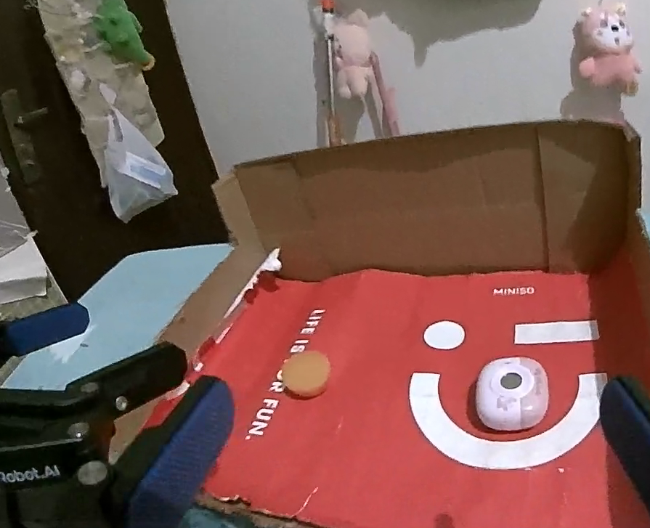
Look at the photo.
| the cardboard box at (444, 192) z-depth (mm) | 354 |
| closer: the pink gadget at (509, 393) or the orange puck at (307, 375) | pink gadget |
| proximity winner the spot at (251, 54) vs the spot at (143, 499) | spot at (143, 499) |
